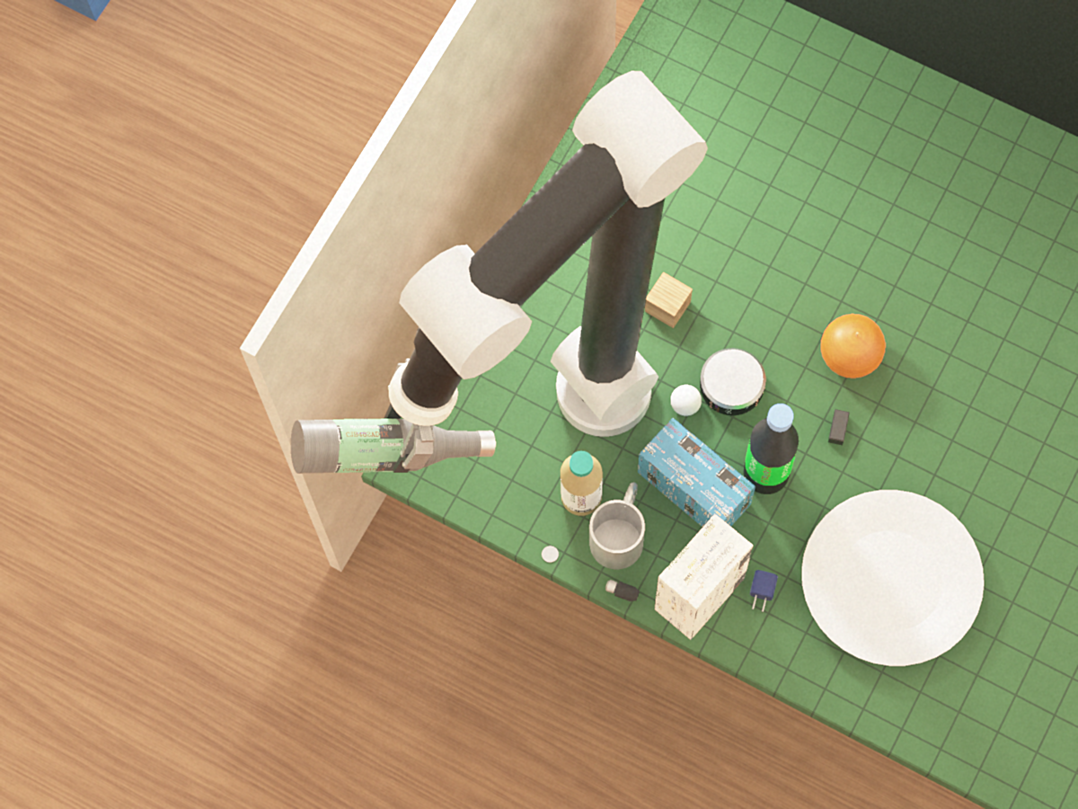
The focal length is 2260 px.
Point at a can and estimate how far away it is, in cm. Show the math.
Location: (732, 381)
Endpoints: (732, 348), (732, 415)
Size in pixels = 415 - 348 = 67 px
Physical size ≈ 9.0 cm
Distance from the camera = focal length × physical size / size in pixels = 2260 × 9.0 / 67 = 303.6 cm
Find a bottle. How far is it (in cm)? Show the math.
Location: (772, 451)
Endpoints: (749, 442), (795, 455)
Size in pixels = √((795 - 749)² + (455 - 442)²) = 48 px
Physical size ≈ 5.9 cm
Distance from the camera = focal length × physical size / size in pixels = 2260 × 5.9 / 48 = 277.8 cm
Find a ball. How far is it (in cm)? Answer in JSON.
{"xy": [685, 400], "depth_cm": 293.6}
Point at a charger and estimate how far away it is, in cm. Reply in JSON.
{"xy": [764, 586], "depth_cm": 287.1}
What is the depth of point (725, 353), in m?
2.96
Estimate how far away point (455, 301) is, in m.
2.30
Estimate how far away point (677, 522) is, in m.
2.92
